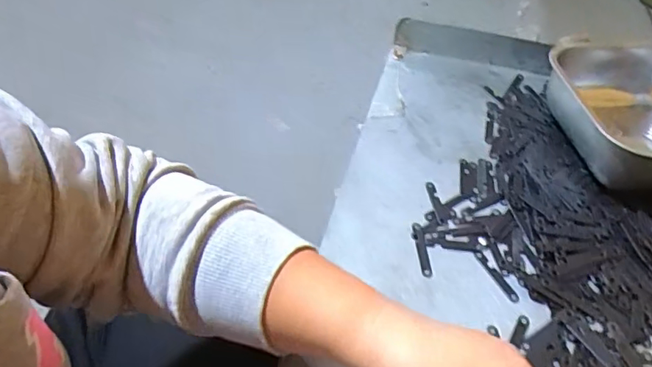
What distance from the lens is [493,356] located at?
285 millimetres

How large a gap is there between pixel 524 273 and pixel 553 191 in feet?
0.317

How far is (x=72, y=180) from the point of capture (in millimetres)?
317

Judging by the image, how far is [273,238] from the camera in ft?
1.119

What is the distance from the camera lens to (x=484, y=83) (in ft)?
2.024

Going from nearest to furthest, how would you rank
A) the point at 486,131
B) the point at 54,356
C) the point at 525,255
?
the point at 54,356
the point at 525,255
the point at 486,131

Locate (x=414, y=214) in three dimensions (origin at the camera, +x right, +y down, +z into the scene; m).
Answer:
(0.079, 0.028, 0.482)

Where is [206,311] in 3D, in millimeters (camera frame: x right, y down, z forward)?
(-74, 79, 335)

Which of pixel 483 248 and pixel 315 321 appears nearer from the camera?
pixel 315 321

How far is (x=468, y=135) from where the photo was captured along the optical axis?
1.829 feet

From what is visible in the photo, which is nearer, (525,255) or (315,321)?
(315,321)

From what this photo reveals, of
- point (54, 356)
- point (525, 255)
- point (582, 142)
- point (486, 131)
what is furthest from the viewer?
point (486, 131)

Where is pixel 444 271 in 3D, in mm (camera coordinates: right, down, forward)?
(98, 73, 446)

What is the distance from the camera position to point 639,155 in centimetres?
45.1

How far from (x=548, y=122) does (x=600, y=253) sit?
17.2 cm

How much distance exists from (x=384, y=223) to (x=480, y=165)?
12.7cm

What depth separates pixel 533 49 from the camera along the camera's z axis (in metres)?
0.611

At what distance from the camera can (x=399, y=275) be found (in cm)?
43.9

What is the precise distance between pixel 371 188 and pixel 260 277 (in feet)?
0.661

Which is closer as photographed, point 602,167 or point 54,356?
point 54,356

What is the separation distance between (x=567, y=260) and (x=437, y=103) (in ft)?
0.739

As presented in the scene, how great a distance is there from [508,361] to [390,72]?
0.400 meters

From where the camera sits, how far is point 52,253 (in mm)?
314
